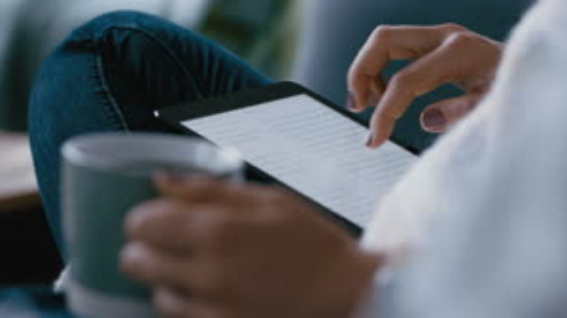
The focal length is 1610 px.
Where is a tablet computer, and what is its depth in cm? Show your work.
Pixel: (301, 146)
Edges: (157, 110), (394, 184)
Size in the image = √((394 − 157)² + (184 − 110)²) = 248 px
Actual size ≈ 16.6 cm
Distance = focal length × actual size / size in the image = 1610 × 16.6 / 248 = 107.8 cm
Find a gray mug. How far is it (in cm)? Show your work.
Pixel: (106, 209)
Edges: (82, 317), (152, 135)
Size in the image = √((152 − 82)² + (317 − 135)²) = 195 px
Actual size ≈ 9.7 cm
Distance = focal length × actual size / size in the image = 1610 × 9.7 / 195 = 80.1 cm
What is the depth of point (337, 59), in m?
1.553
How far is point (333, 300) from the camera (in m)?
0.756
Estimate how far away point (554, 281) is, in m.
0.702
